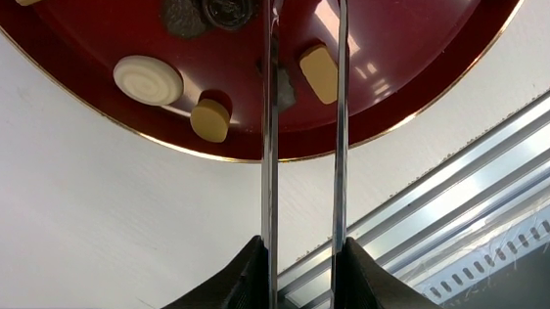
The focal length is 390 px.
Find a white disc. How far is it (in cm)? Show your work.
Pixel: (146, 79)
Edge pixels: (140, 102), (156, 60)
Size in the image = sqrt((156 - 140)**2 + (102 - 60)**2) = 45 px
Real size ~ 2.6 cm
Depth = focal length * real size / size in the image = 390 * 2.6 / 45 = 22.5 cm
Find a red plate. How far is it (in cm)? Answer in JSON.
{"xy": [420, 27], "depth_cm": 23.0}
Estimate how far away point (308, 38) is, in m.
0.227
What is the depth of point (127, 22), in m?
0.214
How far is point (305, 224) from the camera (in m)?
0.304
